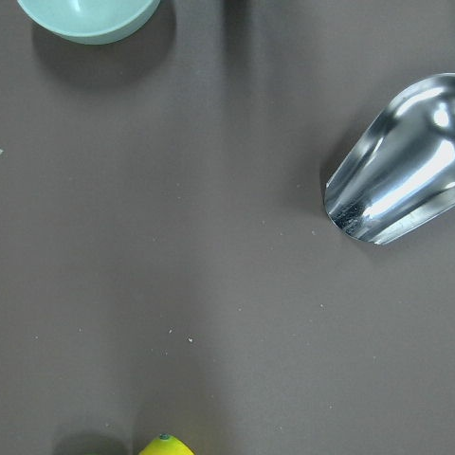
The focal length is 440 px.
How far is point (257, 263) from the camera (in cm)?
38.9
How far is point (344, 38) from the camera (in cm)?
38.9
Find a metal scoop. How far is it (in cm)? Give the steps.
Pixel: (409, 160)
Opposite edges: (386, 106), (450, 208)
Size in the image = √((450 - 386)² + (208 - 106)²) = 120 px
Physical size ≈ 9.7 cm
Depth = focal length × physical size / size in the image = 440 × 9.7 / 120 = 35.6 cm
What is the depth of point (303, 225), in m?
0.387
